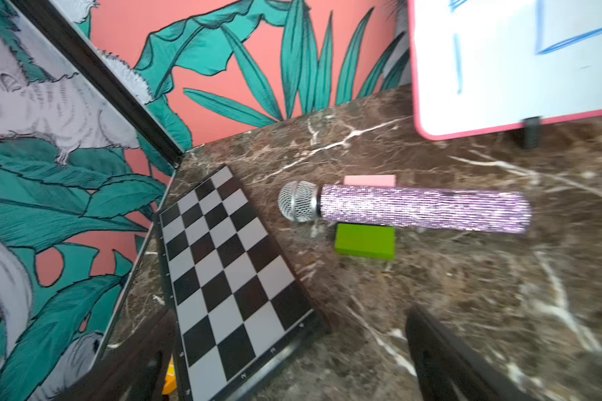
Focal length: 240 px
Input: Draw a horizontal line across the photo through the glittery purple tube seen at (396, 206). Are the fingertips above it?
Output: No.
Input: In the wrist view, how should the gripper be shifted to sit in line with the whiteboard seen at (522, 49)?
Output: Shift it 23.7 cm to the right and 9.6 cm up.
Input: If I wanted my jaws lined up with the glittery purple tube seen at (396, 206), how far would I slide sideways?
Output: Estimate: 10.9 cm to the right.
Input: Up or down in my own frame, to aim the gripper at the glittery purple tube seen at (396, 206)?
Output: In the end effector's frame, the vertical direction toward the glittery purple tube seen at (396, 206) is down.
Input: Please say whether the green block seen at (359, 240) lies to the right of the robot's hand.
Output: yes
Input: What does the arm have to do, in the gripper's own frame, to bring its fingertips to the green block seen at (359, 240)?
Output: The hand-frame displacement from the fingertips to the green block seen at (359, 240) is 7.5 cm to the right, 7.5 cm down and 13.8 cm forward.
